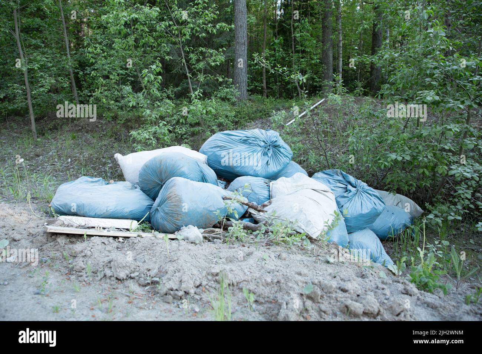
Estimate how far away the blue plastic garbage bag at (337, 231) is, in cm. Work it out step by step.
Edge pixels: (338, 210), (329, 241)
Physical size ≈ 28.8 cm
Apparent size = √((338 − 329)² + (241 − 210)²) = 32 px
Focal length ≈ 340 px
Depth = focal length × physical size ÷ apparent size = 340 × 28.8 ÷ 32 = 306.0 cm
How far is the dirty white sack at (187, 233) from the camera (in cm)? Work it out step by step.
Edge pixels: (175, 232), (203, 241)
Physical size ≈ 22.2 cm
Apparent size = √((203 − 175)² + (241 − 232)²) = 29 px
Depth = focal length × physical size ÷ apparent size = 340 × 22.2 ÷ 29 = 260.3 cm
